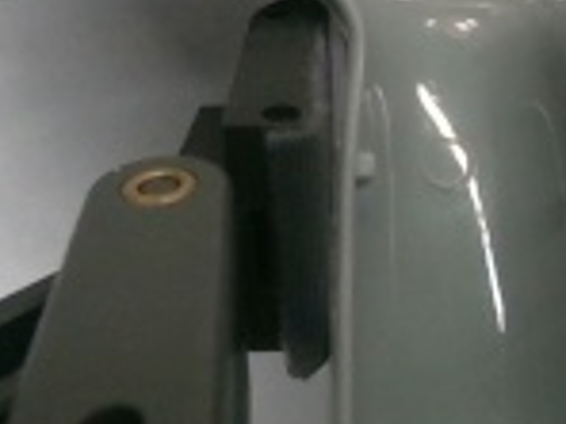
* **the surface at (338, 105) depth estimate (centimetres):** 9.1
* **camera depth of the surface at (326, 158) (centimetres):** 8.1
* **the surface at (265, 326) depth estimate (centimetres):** 8.5
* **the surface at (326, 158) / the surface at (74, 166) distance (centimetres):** 7.4
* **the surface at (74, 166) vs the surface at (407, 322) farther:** surface at (74, 166)
